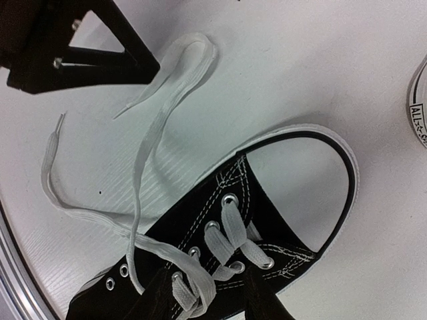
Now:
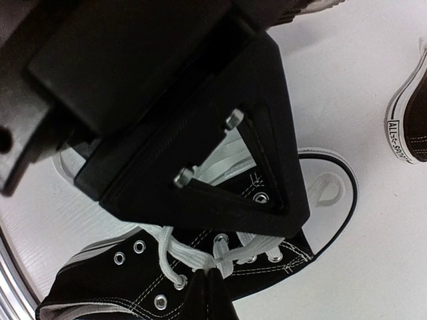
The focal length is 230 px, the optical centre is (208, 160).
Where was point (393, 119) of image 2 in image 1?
[415, 103]
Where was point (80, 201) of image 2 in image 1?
[85, 224]
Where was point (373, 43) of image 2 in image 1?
[382, 16]
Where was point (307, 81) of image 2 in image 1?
[309, 70]
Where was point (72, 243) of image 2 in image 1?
[82, 265]
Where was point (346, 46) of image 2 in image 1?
[350, 24]
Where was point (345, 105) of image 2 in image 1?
[357, 92]
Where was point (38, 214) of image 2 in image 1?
[50, 237]
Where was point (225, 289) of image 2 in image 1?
on the gripper
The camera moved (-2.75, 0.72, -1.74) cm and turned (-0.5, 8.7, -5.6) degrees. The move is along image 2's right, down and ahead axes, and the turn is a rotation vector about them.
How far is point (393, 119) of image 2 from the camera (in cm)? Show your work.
Same point in image 1: (415, 103)
Lens distortion: too large to triangulate
Depth by eye ~ 15.2 cm
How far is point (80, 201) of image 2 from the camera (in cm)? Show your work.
Same point in image 1: (85, 224)
Lens distortion: too large to triangulate
Depth by eye ~ 17.7 cm
